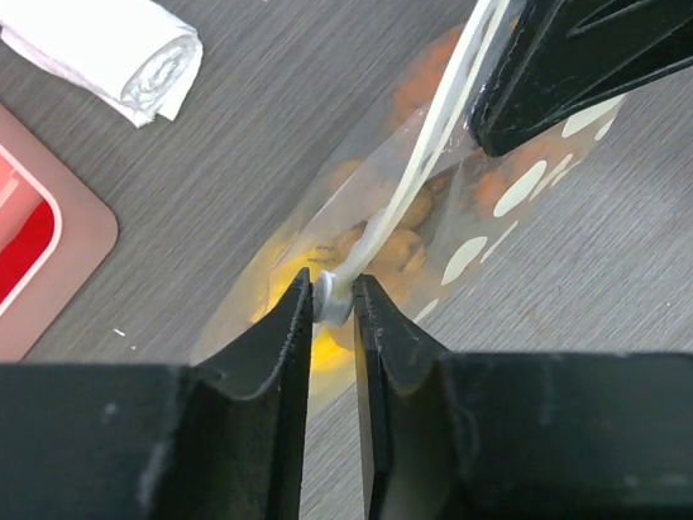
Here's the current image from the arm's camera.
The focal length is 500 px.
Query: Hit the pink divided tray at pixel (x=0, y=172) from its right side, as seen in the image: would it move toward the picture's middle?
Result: no
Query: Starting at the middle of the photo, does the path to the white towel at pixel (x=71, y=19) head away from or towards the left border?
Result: towards
